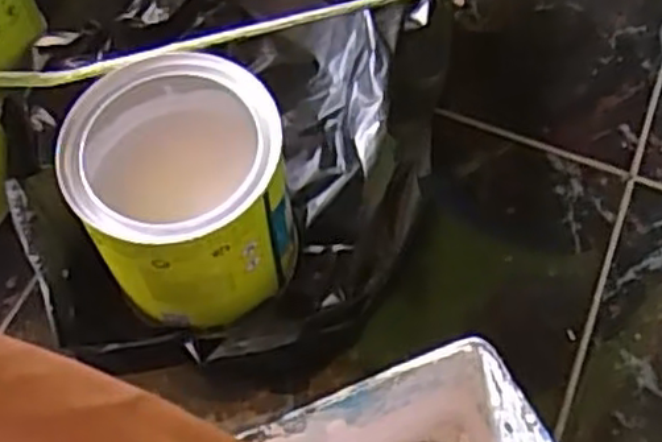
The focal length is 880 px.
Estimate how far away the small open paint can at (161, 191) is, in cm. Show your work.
Edge pixels: (177, 52), (177, 328)
Actual span ≈ 14.2 cm
Apparent span = 328 - 52 = 276 px
Depth = focal length * actual span / apparent span = 880 * 14.2 / 276 = 45.3 cm
